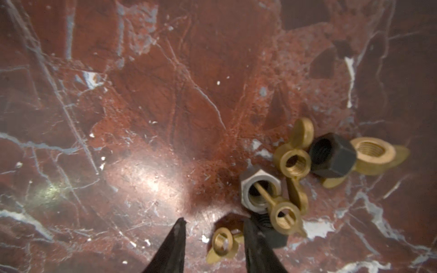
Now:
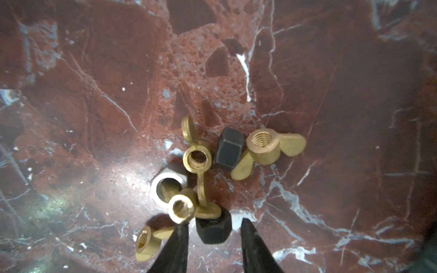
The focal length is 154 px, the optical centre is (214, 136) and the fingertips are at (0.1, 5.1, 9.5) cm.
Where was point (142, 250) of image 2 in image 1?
[225, 253]
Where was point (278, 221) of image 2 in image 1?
[357, 232]
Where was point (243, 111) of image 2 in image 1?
[341, 116]
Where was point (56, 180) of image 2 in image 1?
[129, 172]
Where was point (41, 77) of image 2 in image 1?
[131, 62]
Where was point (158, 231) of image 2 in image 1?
[236, 235]
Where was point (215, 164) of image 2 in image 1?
[315, 170]
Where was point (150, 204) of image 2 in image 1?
[226, 205]
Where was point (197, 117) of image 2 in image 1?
[291, 119]
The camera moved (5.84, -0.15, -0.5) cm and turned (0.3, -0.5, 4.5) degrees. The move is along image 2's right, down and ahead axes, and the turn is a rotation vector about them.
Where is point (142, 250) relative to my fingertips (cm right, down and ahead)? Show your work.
In image 1: (225, 253)
Lens distortion: small
Without the rotation = (225, 253) rotated by (-0.3, 0.5, -4.5) degrees = (236, 253)
Parallax in x = 236 − 142 = 94 px
Pixels from centre = 236 − 214 = 22 px
Depth = (focal length × move right − pixels from centre × move ahead) / parallax = (154 × 5.84 − 22 × (-0.5)) / 94 = (899.36 − (-11)) / 94 = 910.36 / 94 = 9.7 cm
Right of the camera ≈ -4.5 cm
Down from the camera ≈ 6.7 cm
Offset = (right, down, depth) − fingertips = (-4.5, 6.7, 9.7) − (0.1, 5.1, 9.5) = (-4.6, 1.6, 0.2) cm
Between the fingers? maybe
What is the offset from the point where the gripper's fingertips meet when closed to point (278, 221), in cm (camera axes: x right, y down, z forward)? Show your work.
In image 1: (357, 232)
Lens distortion: small
Without the rotation = (357, 232) rotated by (-0.3, 0.5, -4.5) degrees = (367, 222)
Parallax in x = 367 − 278 = 89 px
Pixels from centre = 367 − 214 = 153 px
Depth = (focal length × move right − pixels from centre × move ahead) / parallax = (154 × 5.84 − 153 × (-0.5)) / 89 = (899.36 − (-76.5)) / 89 = 975.86 / 89 = 11.0 cm
Right of the camera ≈ 4.6 cm
Down from the camera ≈ 5.6 cm
Offset = (right, down, depth) − fingertips = (4.6, 5.6, 11.0) − (0.1, 5.1, 9.5) = (4.5, 0.5, 1.5) cm
Between the fingers? maybe
